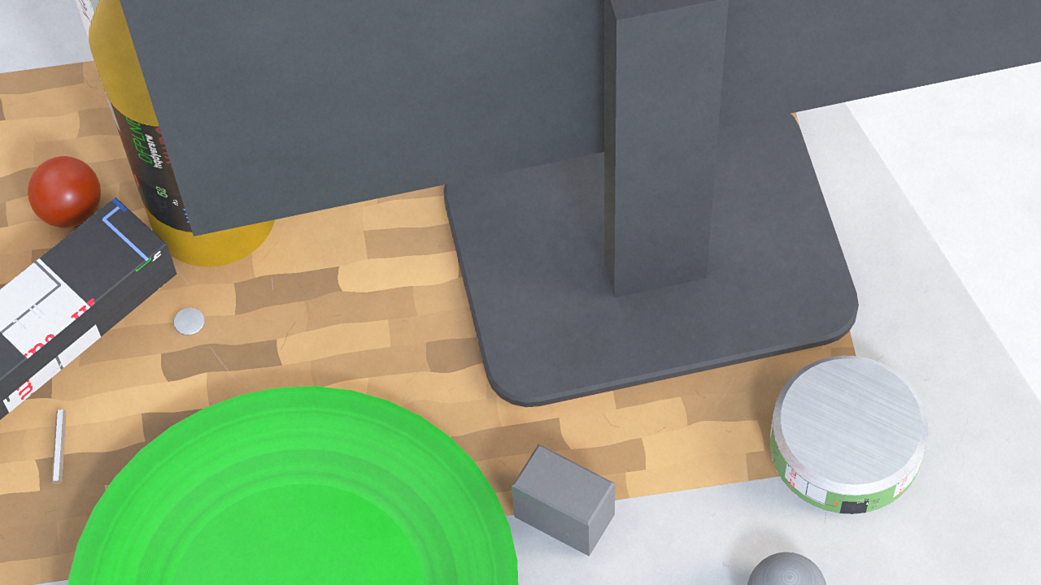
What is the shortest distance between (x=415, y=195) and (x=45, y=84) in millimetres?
249

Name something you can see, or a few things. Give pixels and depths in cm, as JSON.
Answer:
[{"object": "block", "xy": [564, 500], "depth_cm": 119.3}, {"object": "coin", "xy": [189, 321], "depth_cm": 130.3}]

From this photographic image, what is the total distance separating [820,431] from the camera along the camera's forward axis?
1.22m

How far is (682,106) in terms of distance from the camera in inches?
44.66

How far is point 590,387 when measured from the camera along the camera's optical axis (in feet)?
4.15

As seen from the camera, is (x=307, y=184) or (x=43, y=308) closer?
(x=307, y=184)

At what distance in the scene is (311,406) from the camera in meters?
1.25

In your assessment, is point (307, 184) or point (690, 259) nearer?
point (307, 184)

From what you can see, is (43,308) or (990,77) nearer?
(43,308)

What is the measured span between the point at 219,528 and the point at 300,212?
0.19 m

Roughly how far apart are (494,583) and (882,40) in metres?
0.35

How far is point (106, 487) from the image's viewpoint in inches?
49.38

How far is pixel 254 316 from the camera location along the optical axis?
1305mm

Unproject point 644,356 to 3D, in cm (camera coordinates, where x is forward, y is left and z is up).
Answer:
(127.3, -7.1, -3.6)

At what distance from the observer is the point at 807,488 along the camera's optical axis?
1.22 metres

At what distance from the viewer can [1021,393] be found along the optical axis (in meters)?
1.26

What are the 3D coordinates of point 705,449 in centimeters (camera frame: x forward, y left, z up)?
(125.4, -10.4, -8.9)

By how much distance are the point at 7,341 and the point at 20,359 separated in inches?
0.57
